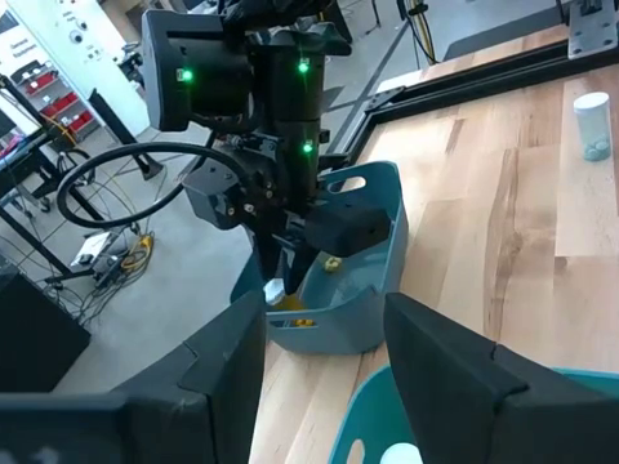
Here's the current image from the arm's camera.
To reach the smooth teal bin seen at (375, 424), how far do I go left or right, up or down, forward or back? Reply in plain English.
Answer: I can touch the smooth teal bin seen at (375, 424) with my fingertips by moving 43mm to the right, 140mm down and 104mm forward.
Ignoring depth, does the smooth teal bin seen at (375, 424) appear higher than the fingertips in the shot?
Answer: No.
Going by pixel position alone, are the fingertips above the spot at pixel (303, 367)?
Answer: Yes.
